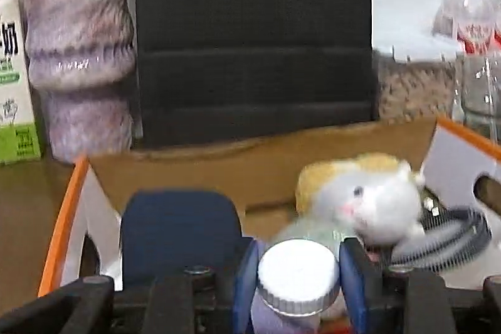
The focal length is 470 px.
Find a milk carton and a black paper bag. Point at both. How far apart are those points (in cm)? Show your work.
Milk carton: at (2, 78), depth ≈ 47.8 cm
Black paper bag: at (254, 3), depth ≈ 47.7 cm
Gap in the image plane ≈ 31.8 cm
Depth gap = 47.8 - 47.7 = 0.1 cm
Total distance = √(gap in the image plane² + depth gap²) = √(31.8² + 0.1²) = 31.8 cm
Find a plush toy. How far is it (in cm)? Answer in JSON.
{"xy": [367, 198], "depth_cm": 29.0}
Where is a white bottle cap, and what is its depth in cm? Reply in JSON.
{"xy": [295, 277], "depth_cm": 12.9}
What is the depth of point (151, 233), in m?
0.26
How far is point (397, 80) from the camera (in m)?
0.52
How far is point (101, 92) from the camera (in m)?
0.49
